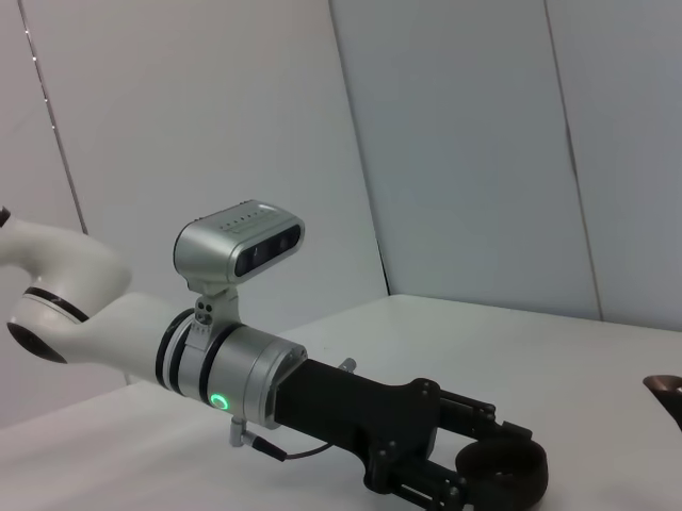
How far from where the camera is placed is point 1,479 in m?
0.594

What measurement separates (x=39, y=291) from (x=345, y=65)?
2.020 feet

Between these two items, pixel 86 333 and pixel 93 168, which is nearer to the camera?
pixel 86 333

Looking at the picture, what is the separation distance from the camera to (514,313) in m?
0.774

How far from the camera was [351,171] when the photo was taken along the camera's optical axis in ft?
3.199

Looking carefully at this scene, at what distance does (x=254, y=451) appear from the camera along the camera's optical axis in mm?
535

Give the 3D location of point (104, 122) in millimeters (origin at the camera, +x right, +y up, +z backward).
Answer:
(-301, 166, -807)

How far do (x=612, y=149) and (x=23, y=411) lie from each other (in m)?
0.708

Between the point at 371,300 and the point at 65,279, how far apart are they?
597mm

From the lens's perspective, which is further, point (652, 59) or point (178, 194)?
point (178, 194)

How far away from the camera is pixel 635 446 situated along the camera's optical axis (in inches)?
16.47

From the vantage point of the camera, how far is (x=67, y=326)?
446 mm

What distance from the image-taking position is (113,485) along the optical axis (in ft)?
1.741

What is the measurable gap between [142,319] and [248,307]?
47.5 centimetres

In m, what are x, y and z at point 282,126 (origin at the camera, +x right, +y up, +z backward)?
(-0.093, 0.186, -0.918)

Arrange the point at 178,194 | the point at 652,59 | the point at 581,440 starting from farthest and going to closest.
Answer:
the point at 178,194 → the point at 652,59 → the point at 581,440

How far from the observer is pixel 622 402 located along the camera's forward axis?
1.590 ft

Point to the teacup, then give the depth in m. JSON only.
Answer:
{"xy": [522, 474], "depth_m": 0.375}
